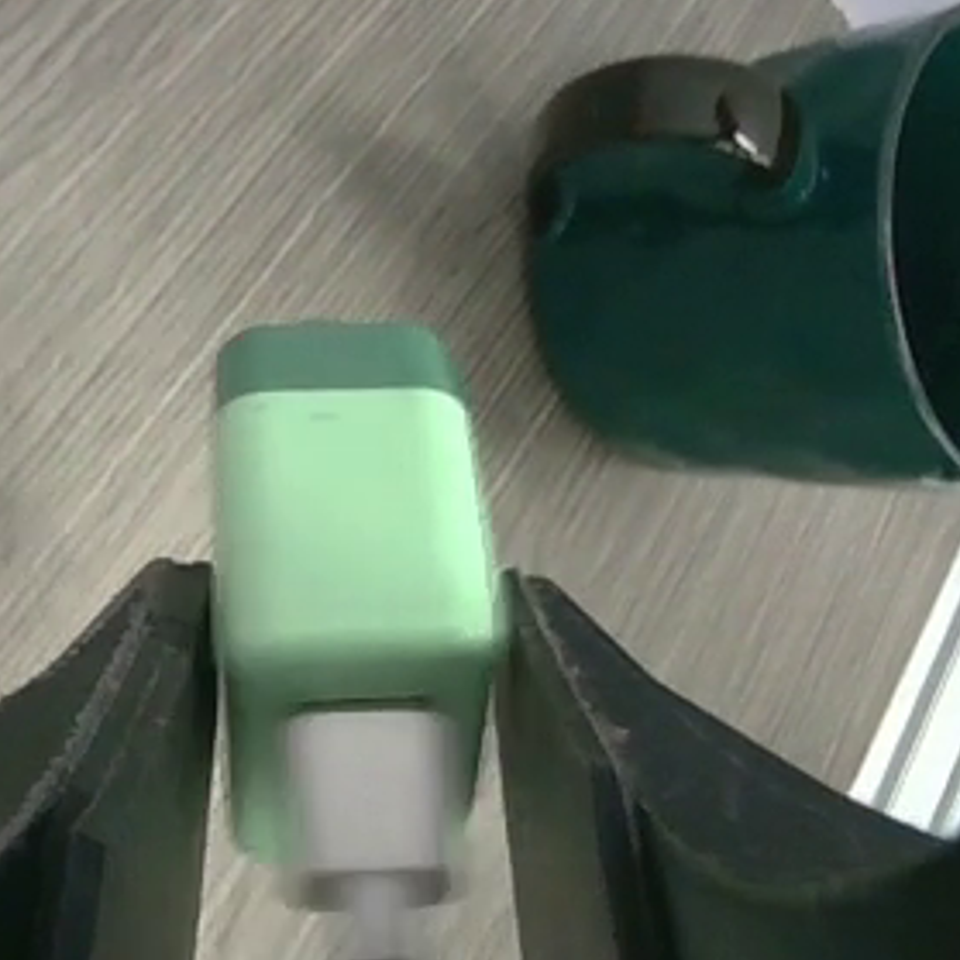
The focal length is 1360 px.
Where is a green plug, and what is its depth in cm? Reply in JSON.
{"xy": [356, 507], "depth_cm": 13.4}
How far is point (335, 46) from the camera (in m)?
0.251
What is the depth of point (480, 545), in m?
0.134
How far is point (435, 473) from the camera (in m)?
0.136
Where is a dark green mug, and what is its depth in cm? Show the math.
Pixel: (813, 270)
Opposite edges: (824, 39), (824, 480)
Span in pixels = 480 - 39 = 441 px
True span ≈ 8.0 cm
Depth = focal length × true span / span in pixels = 1360 × 8.0 / 441 = 24.7 cm
